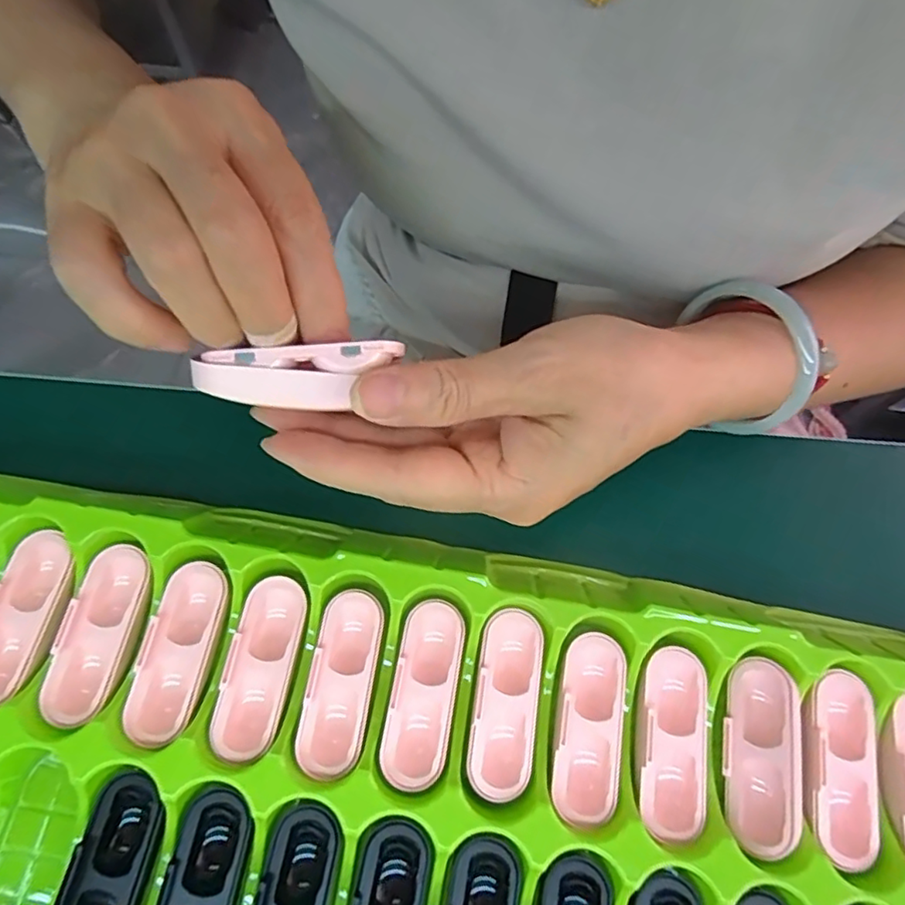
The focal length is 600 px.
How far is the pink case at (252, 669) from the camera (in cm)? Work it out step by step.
Endpoints: (282, 576), (234, 764)
Actual size ≈ 7.3 cm
Size in pixels = √((282 - 234)² + (764 - 576)²) = 194 px
Depth = focal length · actual size / size in pixels = 600 · 7.3 / 194 = 22.6 cm
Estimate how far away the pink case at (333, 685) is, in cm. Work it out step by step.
Endpoints: (358, 589), (321, 779)
Actual size ≈ 7.2 cm
Size in pixels = √((358 - 321)² + (779 - 589)²) = 194 px
Depth = focal length · actual size / size in pixels = 600 · 7.2 / 194 = 22.3 cm
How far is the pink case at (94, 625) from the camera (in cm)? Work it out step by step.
Endpoints: (131, 545), (65, 729)
Actual size ≈ 7.4 cm
Size in pixels = √((131 - 65)² + (729 - 545)²) = 195 px
Depth = focal length · actual size / size in pixels = 600 · 7.4 / 195 = 22.8 cm
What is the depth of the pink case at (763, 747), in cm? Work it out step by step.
Endpoints: (762, 657), (760, 860)
Actual size ≈ 7.3 cm
Size in pixels = √((762 - 760)² + (860 - 657)²) = 203 px
Depth = focal length · actual size / size in pixels = 600 · 7.3 / 203 = 21.6 cm
